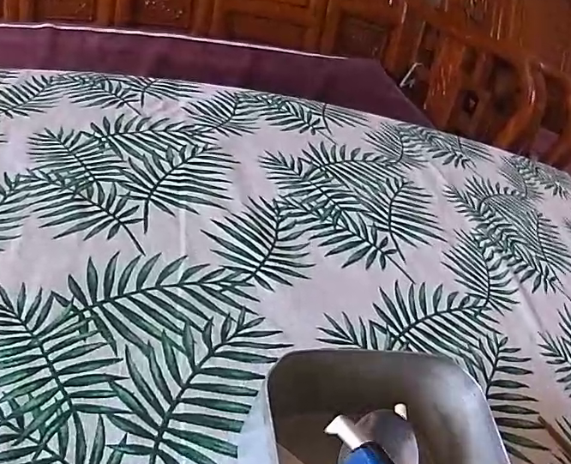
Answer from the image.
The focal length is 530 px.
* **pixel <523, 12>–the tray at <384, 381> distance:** 56.7 inches
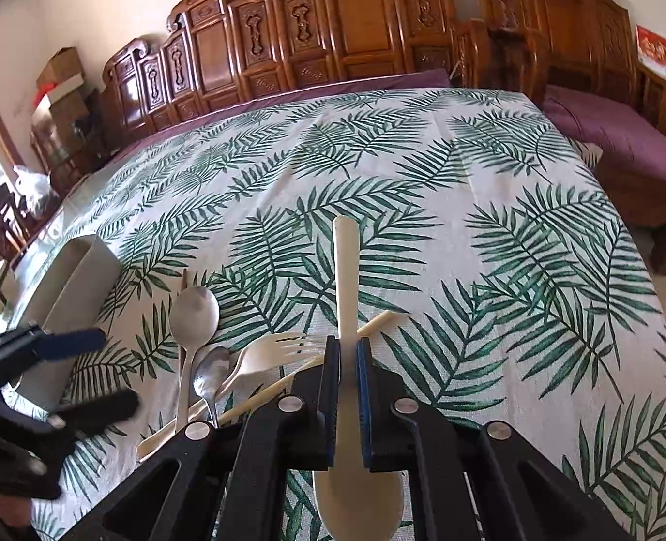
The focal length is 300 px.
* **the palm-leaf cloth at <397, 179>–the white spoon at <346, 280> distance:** 6.7 inches
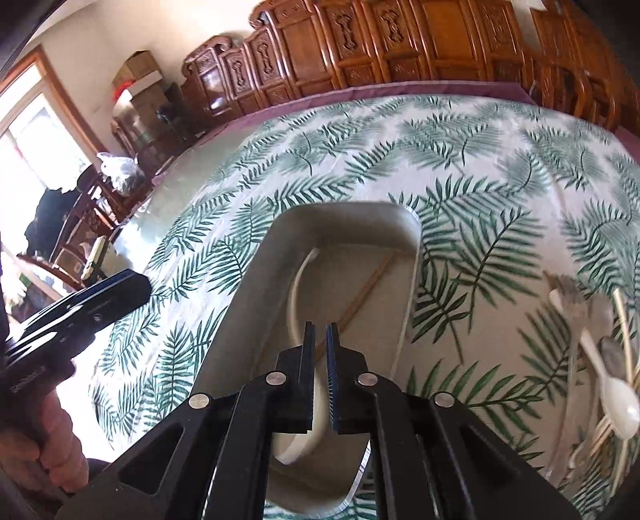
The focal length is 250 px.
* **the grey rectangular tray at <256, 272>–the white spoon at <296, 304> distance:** 1.8 inches
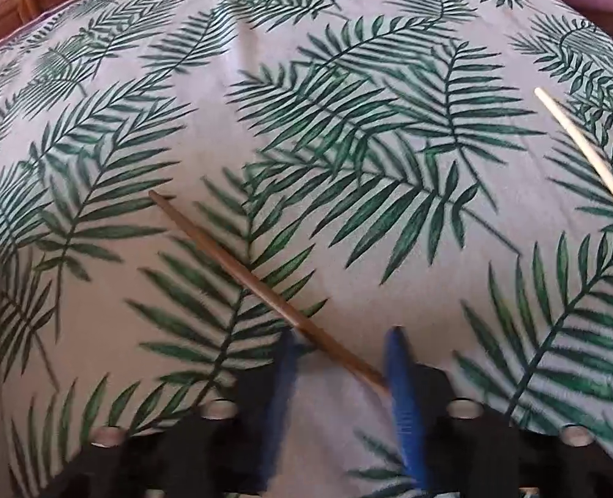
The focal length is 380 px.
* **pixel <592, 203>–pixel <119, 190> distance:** 9.6 inches
